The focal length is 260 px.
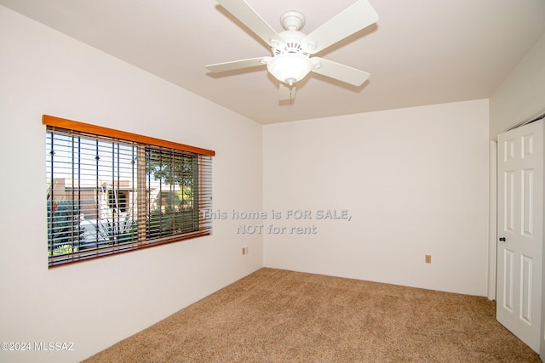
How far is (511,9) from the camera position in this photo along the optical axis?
5.58 feet

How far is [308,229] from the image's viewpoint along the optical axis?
441cm

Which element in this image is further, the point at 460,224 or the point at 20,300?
the point at 460,224

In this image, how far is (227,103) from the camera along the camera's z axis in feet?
11.7

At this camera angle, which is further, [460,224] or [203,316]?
[460,224]

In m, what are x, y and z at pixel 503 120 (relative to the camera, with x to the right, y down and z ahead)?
(2.51, -0.67, 2.88)

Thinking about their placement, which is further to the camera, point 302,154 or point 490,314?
point 302,154

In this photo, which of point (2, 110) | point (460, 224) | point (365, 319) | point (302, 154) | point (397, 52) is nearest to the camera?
point (2, 110)

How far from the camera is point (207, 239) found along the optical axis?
3.43 metres

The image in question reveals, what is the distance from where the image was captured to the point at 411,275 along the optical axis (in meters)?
3.73

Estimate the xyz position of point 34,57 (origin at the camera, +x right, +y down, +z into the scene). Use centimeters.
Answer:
(-168, -88, 187)

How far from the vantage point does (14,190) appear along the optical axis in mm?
1769

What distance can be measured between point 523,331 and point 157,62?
4101 mm

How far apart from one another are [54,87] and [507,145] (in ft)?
13.5

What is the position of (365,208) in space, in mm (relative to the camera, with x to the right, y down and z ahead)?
(1416, 414, 4020)

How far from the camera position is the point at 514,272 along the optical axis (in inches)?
99.8

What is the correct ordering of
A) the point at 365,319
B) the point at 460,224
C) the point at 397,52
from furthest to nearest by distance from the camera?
the point at 460,224
the point at 365,319
the point at 397,52

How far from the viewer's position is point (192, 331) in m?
2.57

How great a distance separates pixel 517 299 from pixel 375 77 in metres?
2.50

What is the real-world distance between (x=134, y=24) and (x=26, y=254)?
177 centimetres

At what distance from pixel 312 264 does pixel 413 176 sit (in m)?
2.07

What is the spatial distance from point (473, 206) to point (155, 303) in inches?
158

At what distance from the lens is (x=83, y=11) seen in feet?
5.74
